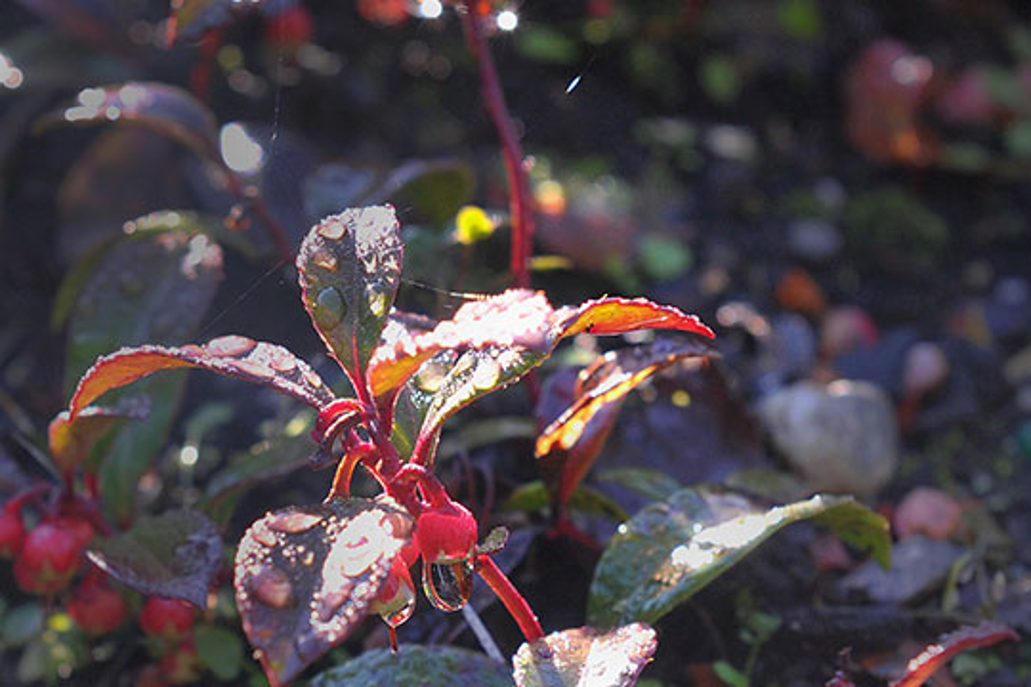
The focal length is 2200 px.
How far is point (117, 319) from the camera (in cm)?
33.4
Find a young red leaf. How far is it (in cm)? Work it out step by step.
Position in the image: (205, 359)
Endpoints: (81, 376), (314, 371)
Apparent size = sqrt((314 - 81)**2 + (376 - 371)**2) = 233 px
Actual size ~ 2.6 cm
Depth = focal length * actual size / apparent size = 2200 * 2.6 / 233 = 24.5 cm
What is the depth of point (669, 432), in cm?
36.0
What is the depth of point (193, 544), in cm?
29.4
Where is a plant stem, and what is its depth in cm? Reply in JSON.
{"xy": [504, 142], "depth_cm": 30.6}
